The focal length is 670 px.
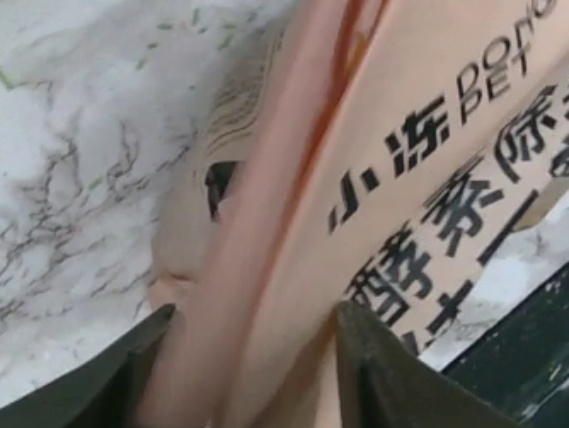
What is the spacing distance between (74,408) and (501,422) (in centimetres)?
5.4

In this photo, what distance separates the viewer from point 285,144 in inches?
4.85

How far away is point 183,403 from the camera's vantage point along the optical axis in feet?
0.411

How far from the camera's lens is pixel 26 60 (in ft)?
0.936

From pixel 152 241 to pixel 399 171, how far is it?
19.8 centimetres

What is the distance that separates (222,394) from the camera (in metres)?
0.132

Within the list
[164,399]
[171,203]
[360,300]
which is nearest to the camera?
[164,399]

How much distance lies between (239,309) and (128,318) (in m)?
0.207

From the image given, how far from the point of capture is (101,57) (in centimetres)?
29.4

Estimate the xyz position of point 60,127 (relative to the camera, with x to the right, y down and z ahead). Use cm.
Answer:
(-9.8, -3.8, 29.4)

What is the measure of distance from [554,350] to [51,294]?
0.970 ft

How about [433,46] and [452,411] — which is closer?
[452,411]

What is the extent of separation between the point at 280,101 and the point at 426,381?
5.7 cm

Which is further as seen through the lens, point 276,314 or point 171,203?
point 171,203

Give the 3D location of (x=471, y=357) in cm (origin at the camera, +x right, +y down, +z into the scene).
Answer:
(10.9, 8.4, 38.8)

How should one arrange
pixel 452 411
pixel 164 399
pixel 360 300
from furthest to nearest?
1. pixel 360 300
2. pixel 164 399
3. pixel 452 411

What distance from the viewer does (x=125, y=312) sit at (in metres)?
0.318

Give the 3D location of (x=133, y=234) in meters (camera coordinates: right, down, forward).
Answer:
(-0.070, 0.010, 0.313)

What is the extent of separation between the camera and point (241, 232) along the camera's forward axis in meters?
0.123

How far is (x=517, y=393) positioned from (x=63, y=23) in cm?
32.5

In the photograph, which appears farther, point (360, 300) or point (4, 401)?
point (4, 401)

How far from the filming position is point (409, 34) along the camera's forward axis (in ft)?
0.419

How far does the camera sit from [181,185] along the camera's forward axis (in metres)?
0.312
